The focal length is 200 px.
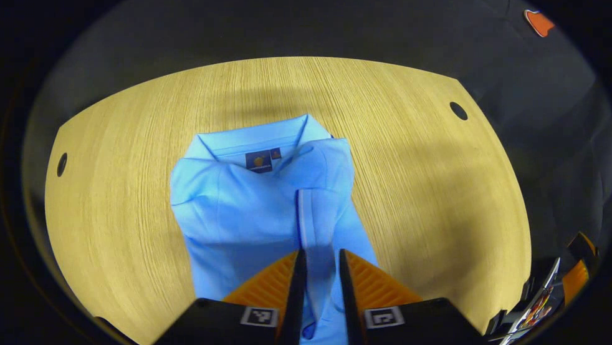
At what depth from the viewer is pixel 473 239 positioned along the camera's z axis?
21.3cm

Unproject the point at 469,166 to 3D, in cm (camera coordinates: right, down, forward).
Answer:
(28.1, -1.4, 26.0)

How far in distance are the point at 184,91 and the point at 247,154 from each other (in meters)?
0.181

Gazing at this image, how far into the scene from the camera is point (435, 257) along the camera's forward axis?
19.7 centimetres

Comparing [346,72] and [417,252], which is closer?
[417,252]

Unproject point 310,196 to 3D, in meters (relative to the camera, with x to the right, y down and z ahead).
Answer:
(0.004, 0.023, 0.166)

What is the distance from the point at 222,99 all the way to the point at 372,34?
0.925 ft

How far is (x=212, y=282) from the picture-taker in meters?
0.147

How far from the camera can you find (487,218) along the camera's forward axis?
9.09 inches

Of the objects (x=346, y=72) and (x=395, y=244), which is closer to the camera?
(x=395, y=244)

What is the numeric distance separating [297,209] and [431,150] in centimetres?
22.9

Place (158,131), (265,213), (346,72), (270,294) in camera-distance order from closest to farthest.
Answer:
(270,294) < (265,213) < (158,131) < (346,72)

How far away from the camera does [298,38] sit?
0.255 meters

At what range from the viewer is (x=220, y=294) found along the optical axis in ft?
0.458

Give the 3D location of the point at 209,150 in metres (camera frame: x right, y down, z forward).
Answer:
(-0.113, -0.030, 0.213)

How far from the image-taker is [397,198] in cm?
22.2

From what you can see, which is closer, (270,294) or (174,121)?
(270,294)

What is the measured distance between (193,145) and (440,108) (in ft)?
1.359

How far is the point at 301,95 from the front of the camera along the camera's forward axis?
10.58 inches

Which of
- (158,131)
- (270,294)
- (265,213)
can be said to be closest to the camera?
(270,294)

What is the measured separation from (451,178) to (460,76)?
0.394 metres

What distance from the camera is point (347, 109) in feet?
0.880

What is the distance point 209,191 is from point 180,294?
0.473 feet
